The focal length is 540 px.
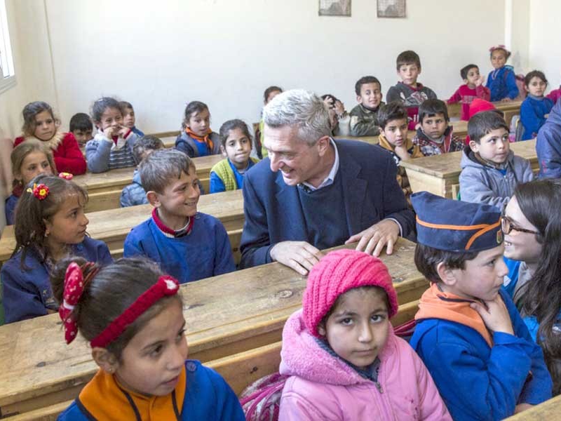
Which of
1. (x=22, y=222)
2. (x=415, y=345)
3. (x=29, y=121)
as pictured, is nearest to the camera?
(x=415, y=345)

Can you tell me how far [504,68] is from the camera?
318 inches

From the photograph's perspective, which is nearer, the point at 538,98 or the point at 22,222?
the point at 22,222

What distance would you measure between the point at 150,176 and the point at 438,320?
138 cm

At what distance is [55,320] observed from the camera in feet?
4.96

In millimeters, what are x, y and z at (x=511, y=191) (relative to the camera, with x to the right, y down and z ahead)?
(1326, -107, 3105)

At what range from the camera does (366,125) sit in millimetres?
5312

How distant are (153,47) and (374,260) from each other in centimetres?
568

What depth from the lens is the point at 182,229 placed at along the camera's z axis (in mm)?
2234

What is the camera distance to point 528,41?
851cm

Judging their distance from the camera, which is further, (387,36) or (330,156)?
(387,36)

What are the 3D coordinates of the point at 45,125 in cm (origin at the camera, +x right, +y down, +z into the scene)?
(-177, -63, 399)

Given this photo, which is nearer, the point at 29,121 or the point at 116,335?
the point at 116,335

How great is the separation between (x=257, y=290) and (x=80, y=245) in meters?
0.84

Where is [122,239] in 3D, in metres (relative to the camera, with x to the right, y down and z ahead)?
(-0.72, 0.13, 2.42)

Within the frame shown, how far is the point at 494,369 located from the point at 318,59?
6.36 meters

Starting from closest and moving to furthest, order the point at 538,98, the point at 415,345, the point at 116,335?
1. the point at 116,335
2. the point at 415,345
3. the point at 538,98

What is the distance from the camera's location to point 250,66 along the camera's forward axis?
6806 mm

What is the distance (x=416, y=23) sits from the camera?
25.3ft

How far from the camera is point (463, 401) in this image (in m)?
1.34

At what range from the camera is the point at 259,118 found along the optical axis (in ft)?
22.7

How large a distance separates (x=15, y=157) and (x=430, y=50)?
6.50m

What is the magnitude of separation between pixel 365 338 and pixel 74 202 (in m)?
1.32
